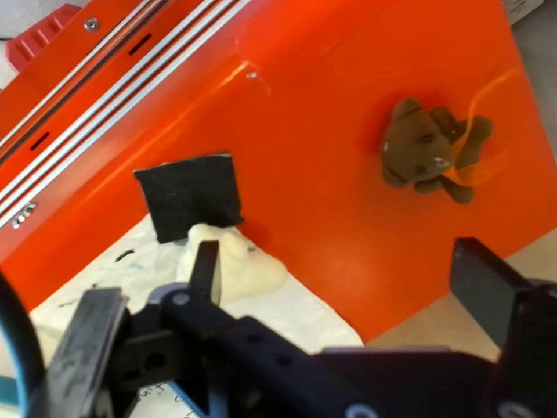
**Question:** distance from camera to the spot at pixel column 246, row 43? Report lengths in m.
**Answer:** approx. 0.209 m

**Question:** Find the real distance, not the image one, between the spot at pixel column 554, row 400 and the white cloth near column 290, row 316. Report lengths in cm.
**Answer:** approx. 24.0 cm

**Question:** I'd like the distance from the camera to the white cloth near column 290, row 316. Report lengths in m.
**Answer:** approx. 0.306 m

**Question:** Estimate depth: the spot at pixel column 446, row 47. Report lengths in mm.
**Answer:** approx. 218 mm

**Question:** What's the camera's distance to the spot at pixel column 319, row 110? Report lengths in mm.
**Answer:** approx. 223 mm

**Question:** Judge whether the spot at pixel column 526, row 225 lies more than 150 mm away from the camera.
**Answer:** yes

